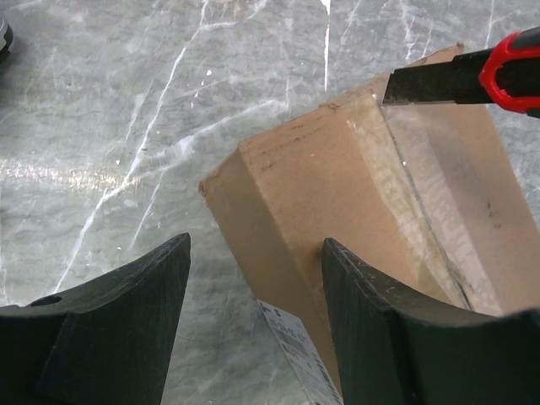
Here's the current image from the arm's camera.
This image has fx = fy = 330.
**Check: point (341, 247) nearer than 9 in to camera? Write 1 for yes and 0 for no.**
1

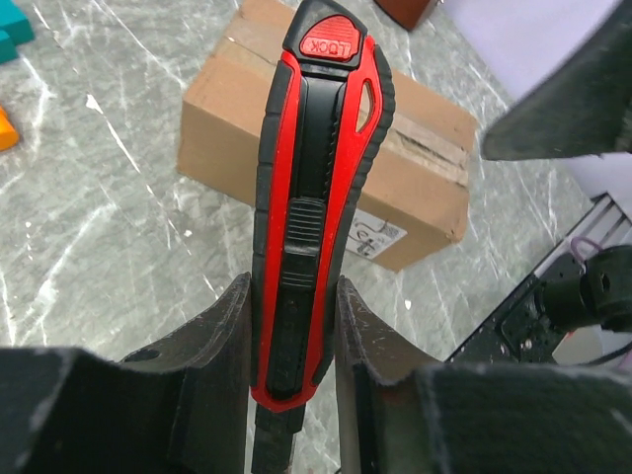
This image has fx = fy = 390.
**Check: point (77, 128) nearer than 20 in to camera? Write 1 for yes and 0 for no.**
1

